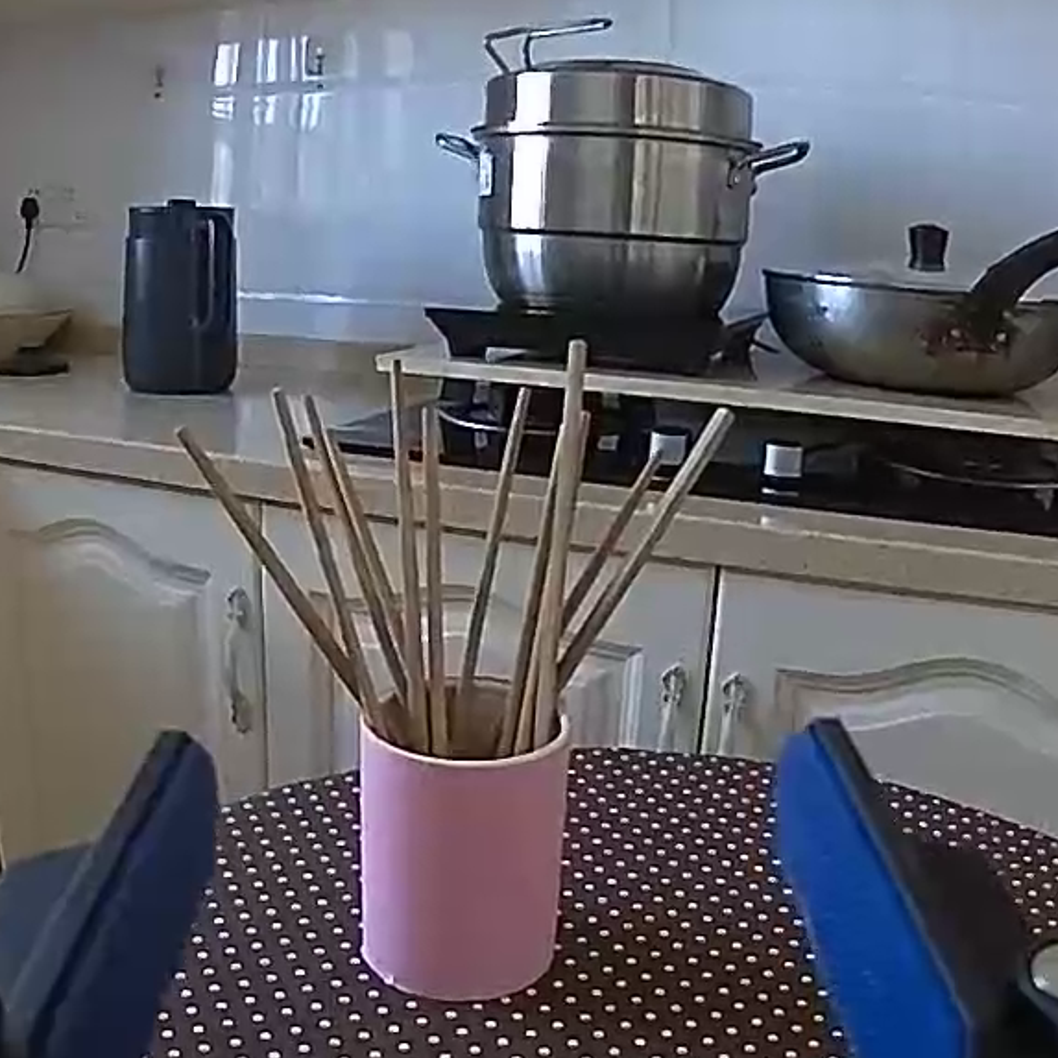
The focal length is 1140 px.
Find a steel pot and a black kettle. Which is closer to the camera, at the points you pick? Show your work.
Steel pot: pixel (613, 187), depth ≈ 103.6 cm
Black kettle: pixel (180, 325), depth ≈ 131.6 cm
Depths: 103.6 < 131.6
Answer: steel pot
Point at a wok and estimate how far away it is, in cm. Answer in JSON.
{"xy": [927, 325], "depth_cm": 90.9}
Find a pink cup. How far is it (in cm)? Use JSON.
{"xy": [466, 855], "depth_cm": 40.4}
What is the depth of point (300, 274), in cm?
163.0
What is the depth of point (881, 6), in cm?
124.8
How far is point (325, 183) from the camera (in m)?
1.587
